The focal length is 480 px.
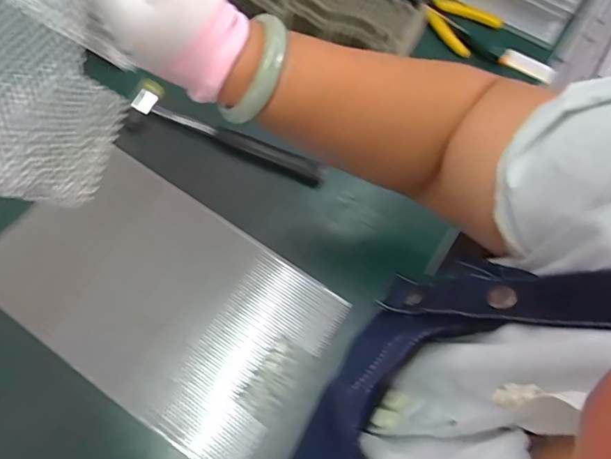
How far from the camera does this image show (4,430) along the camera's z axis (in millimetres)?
442

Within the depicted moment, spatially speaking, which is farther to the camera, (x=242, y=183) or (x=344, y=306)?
(x=242, y=183)

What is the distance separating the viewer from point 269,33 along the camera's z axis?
1.009 feet

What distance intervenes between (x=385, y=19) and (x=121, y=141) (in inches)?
13.33

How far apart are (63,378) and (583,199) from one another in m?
0.497

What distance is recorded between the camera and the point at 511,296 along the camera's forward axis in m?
0.266

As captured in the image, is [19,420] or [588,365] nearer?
[588,365]

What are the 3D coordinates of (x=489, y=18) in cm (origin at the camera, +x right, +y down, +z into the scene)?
(23.7, -27.2, 63.8)

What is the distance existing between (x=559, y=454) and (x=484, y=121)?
21.3 centimetres

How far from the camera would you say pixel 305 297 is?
48.2 cm

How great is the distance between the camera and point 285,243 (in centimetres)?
58.8

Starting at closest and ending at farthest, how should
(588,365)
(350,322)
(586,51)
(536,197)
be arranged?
1. (588,365)
2. (536,197)
3. (350,322)
4. (586,51)

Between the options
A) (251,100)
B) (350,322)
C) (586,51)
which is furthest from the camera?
(586,51)

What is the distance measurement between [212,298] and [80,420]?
188 mm

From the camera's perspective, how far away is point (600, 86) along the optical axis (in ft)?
0.907

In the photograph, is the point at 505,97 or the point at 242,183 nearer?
the point at 505,97

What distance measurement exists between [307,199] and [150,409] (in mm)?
271

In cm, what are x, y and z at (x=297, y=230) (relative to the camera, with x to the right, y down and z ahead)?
(-1.1, 0.1, 57.6)

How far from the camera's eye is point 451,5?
0.646m

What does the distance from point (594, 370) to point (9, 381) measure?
1.638 ft

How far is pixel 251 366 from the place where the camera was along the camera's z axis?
18.02 inches

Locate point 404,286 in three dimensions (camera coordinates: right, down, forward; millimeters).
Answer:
(70, 40, 348)

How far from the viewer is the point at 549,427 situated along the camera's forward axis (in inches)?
7.79
